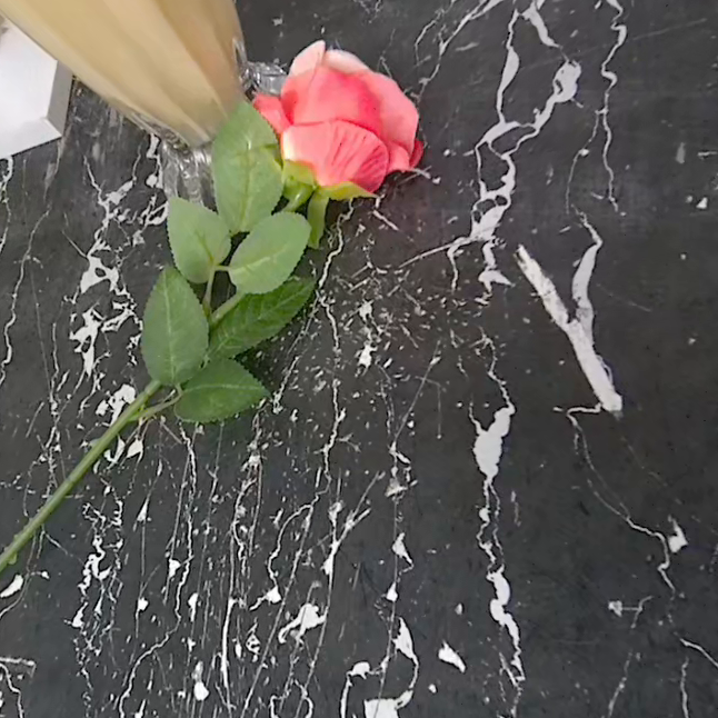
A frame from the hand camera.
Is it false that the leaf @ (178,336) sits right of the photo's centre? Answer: Yes.
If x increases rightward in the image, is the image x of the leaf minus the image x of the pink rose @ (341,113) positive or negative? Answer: Negative.
